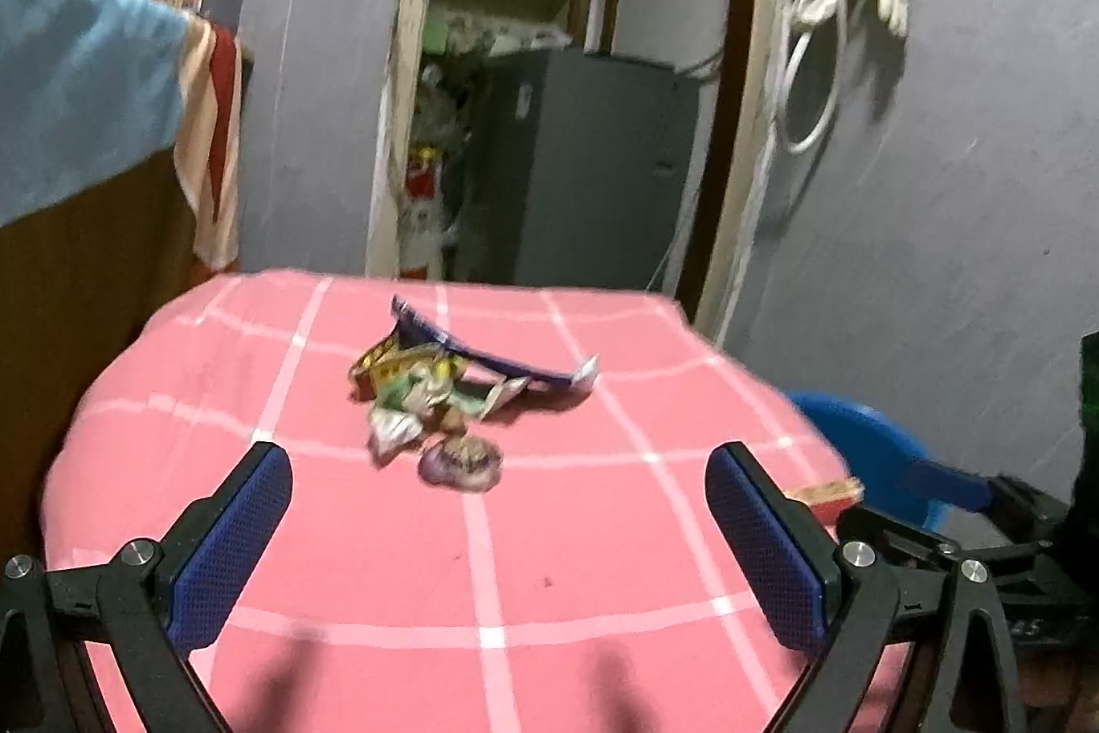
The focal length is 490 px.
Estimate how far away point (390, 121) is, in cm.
70.2
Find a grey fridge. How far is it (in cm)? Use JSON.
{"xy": [586, 139], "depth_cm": 115.9}
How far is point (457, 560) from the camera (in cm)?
18.4
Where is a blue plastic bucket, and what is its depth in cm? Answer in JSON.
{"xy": [876, 451], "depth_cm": 45.9}
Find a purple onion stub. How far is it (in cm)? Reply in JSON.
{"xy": [466, 461], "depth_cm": 22.4}
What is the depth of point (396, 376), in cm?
25.5
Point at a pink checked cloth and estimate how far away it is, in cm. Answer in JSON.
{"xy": [564, 640], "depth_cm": 15.5}
